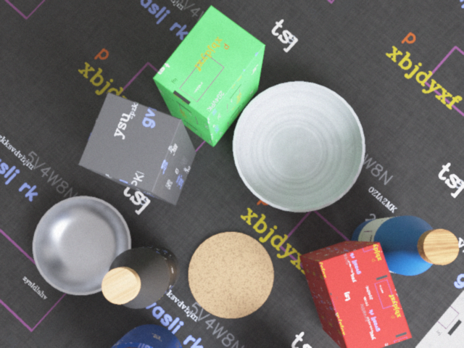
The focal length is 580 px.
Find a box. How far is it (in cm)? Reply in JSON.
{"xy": [355, 295], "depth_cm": 55.3}
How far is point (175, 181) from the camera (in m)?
0.641
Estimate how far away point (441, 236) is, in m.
0.496
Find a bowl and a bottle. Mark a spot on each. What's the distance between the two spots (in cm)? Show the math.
Bowl: at (299, 146), depth ≈ 73.4 cm
Bottle: at (141, 276), depth ≈ 52.1 cm
Offset across the image ≈ 20.7 cm
Depth offset = 73.4 − 52.1 = 21.3 cm
Distance = √(offset across the image² + depth offset²) = √(20.7² + 21.3²) = 29.7 cm
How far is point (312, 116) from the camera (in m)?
0.732
